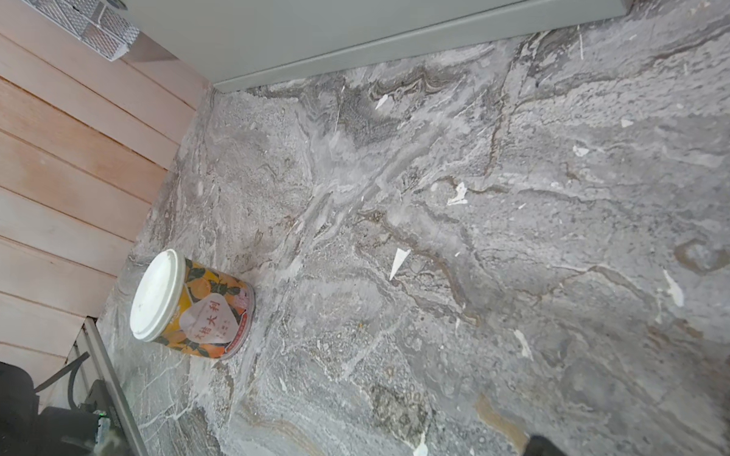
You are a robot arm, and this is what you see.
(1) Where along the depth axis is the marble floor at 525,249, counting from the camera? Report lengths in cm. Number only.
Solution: 19.7
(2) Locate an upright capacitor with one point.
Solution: Not in view
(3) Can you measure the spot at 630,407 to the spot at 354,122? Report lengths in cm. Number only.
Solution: 25.0
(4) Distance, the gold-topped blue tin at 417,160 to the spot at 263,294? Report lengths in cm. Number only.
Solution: No gold-topped blue tin in this image
